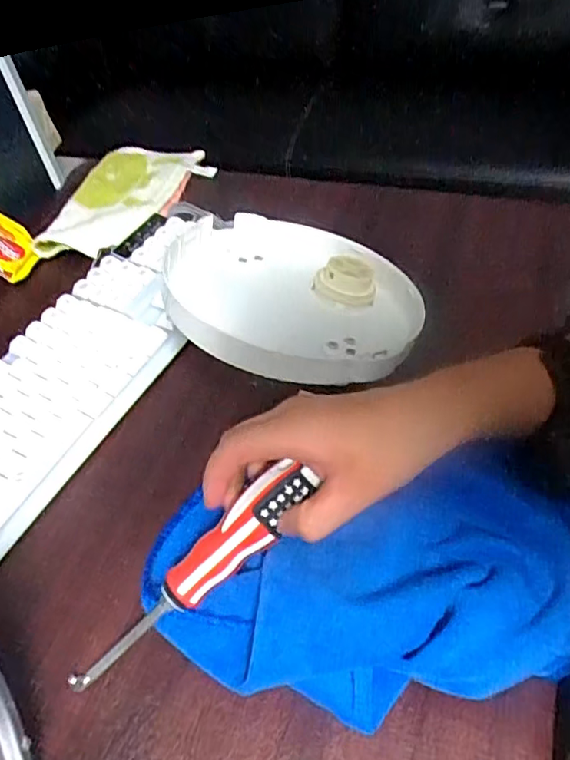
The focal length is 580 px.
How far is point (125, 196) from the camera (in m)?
0.64
